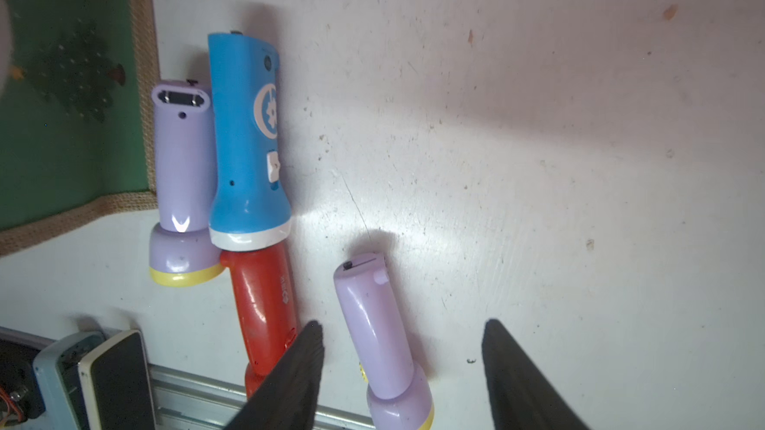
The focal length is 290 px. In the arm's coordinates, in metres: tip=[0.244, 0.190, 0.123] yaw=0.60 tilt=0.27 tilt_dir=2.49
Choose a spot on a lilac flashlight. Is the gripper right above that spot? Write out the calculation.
Lilac flashlight: pixel (399, 398)
Where the gripper would land: (419, 214)
Offset right in the image: about -0.011 m
Offset up in the image: about -0.111 m
Image right, in the arm's axes = (cos(yaw), sin(yaw)) = (cos(0.60), sin(0.60)) = (0.825, 0.565)
Image up, in the arm's axes = (-sin(yaw), cos(yaw)) = (-0.565, 0.825)
Move = offset right * image right + offset up * image up = -0.011 * (0.825, 0.565) + (-0.111) * (-0.565, 0.825) = (0.054, -0.098) m
Goal = tip + move = (0.244, 0.190) + (0.054, -0.098) = (0.298, 0.092) m
Length of the move = sqrt(0.054^2 + (-0.098)^2) = 0.112 m
Lined up (within 0.02 m)? 0.112 >= 0.02, so no
